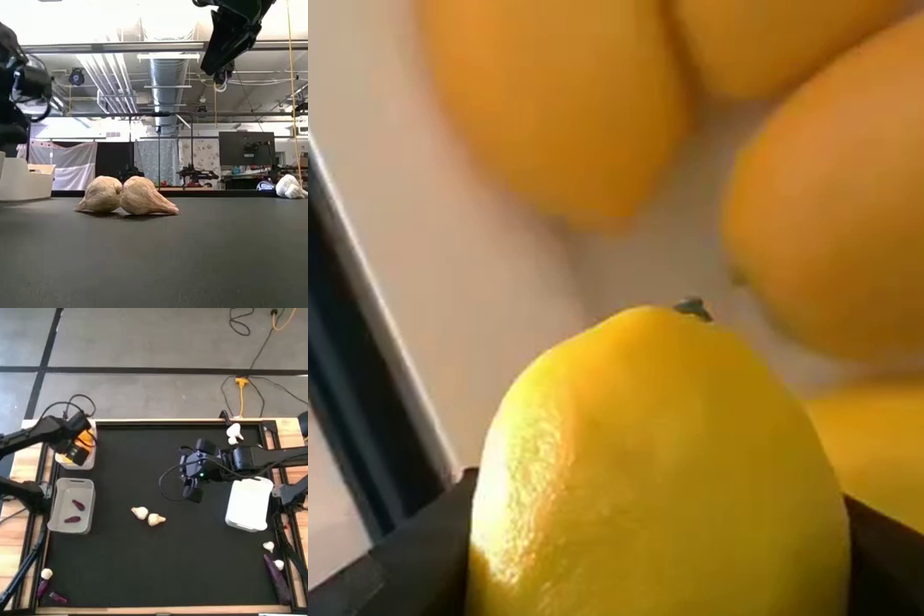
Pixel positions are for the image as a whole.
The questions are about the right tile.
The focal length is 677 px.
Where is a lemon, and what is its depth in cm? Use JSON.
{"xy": [656, 529], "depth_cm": 6.6}
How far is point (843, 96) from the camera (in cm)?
11.2
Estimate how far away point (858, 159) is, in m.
0.109
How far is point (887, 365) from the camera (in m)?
0.128
